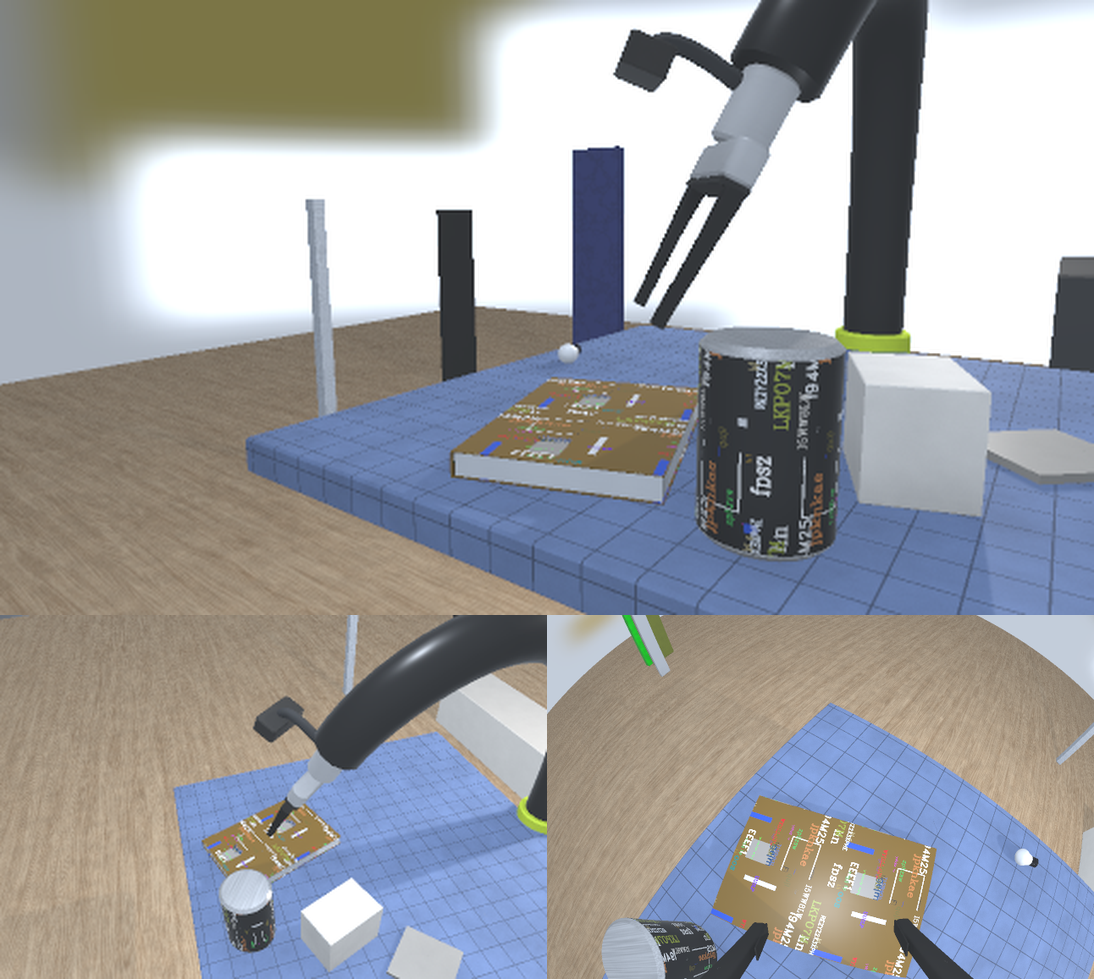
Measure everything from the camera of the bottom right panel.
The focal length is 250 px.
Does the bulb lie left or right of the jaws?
Right.

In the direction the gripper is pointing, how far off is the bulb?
96 millimetres.

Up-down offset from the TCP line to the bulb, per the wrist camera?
Up by 12 millimetres.

